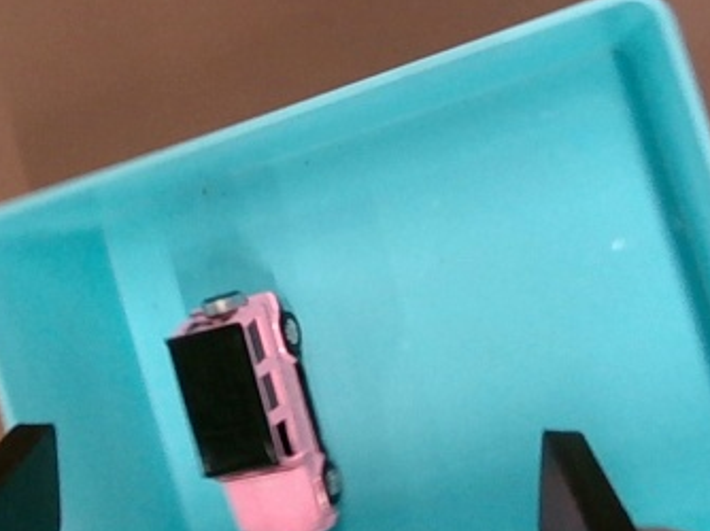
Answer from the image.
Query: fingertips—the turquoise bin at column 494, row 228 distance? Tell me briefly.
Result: I estimate 25.0 cm.
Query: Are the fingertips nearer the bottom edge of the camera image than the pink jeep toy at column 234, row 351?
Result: Yes.
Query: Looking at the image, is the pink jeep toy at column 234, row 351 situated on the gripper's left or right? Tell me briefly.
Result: Going by the photo, left.
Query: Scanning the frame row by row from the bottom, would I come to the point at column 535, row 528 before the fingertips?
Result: Yes.
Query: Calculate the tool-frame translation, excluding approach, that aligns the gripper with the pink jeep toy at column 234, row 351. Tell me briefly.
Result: Go 4.6 cm to the left and 6.1 cm down.
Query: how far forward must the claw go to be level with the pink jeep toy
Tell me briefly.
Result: The pink jeep toy is 21.5 cm ahead.
